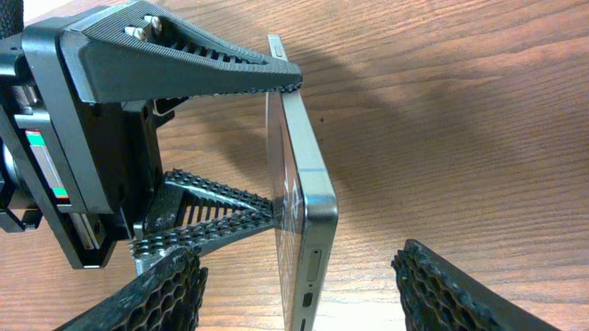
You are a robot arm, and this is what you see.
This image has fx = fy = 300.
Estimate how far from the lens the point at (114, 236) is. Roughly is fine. 15 centimetres
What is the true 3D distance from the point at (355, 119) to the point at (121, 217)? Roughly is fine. 21 centimetres
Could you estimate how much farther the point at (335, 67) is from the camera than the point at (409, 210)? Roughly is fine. 6 centimetres
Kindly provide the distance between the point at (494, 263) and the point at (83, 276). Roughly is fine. 38 centimetres
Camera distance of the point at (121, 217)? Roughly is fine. 14 centimetres
